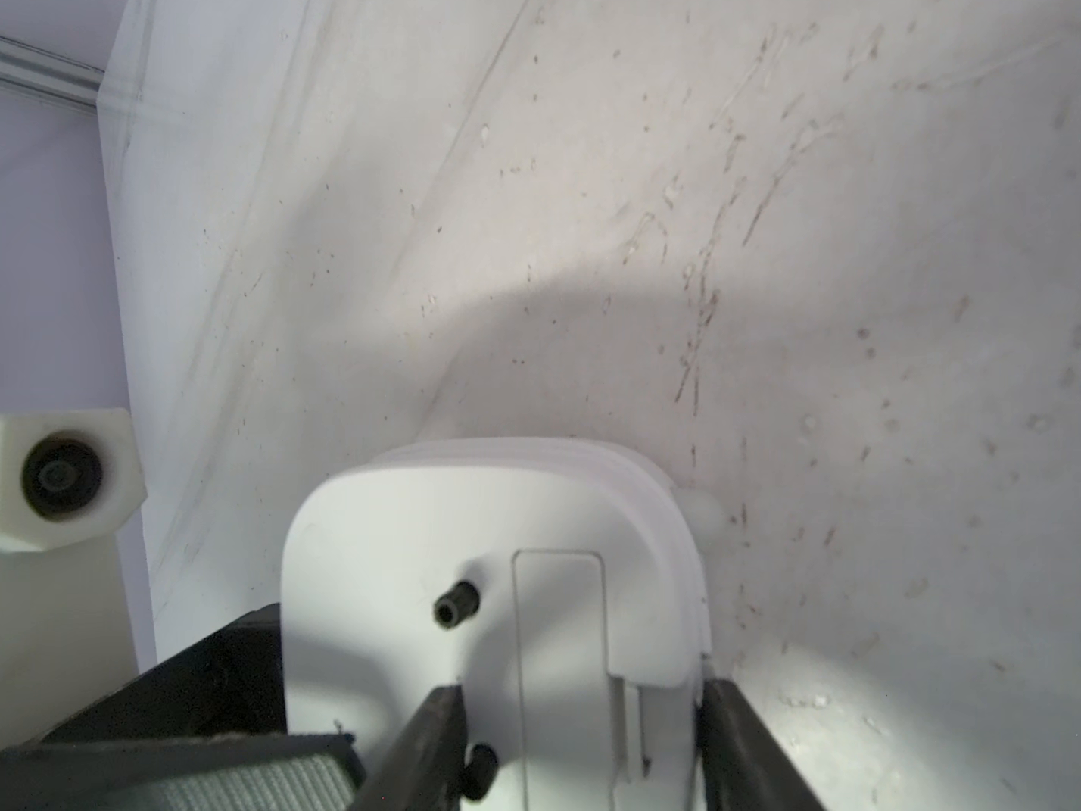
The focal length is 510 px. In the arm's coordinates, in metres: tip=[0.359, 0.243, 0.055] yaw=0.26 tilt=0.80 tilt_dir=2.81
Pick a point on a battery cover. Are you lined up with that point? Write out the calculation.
Battery cover: pixel (560, 646)
Where the gripper would land, going straight down: (581, 710)
Error right in the image ~ -0.001 m
Error up in the image ~ 0.014 m
Image right, in the arm's axes = (cos(yaw), sin(yaw)) = (cos(0.26), sin(0.26)) = (0.966, 0.257)
Image up, in the arm's axes = (-sin(yaw), cos(yaw)) = (-0.257, 0.966)
Move = error right * image right + error up * image up = -0.001 * (0.966, 0.257) + 0.014 * (-0.257, 0.966) = (-0.005, 0.013) m
New position = tip + move = (0.359, 0.243) + (-0.005, 0.013) = (0.354, 0.256) m
Length of the move = sqrt((-0.005)**2 + 0.013**2) = 0.014 m
Lined up (within 0.02 m)? 0.014 < 0.02, so yes
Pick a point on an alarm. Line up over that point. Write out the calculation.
Alarm: pixel (394, 575)
Where the gripper would land, going straight down: (581, 710)
Error right in the image ~ -0.034 m
Error up in the image ~ 0.021 m
Image right, in the arm's axes = (cos(yaw), sin(yaw)) = (cos(0.26), sin(0.26)) = (0.966, 0.257)
Image up, in the arm's axes = (-sin(yaw), cos(yaw)) = (-0.257, 0.966)
Move = error right * image right + error up * image up = -0.034 * (0.966, 0.257) + 0.021 * (-0.257, 0.966) = (-0.038, 0.012) m
New position = tip + move = (0.359, 0.243) + (-0.038, 0.012) = (0.321, 0.255) m
Length of the move = sqrt((-0.038)**2 + 0.012**2) = 0.040 m
Lined up to begin with (within 0.02 m)? 0.040 >= 0.02, so no
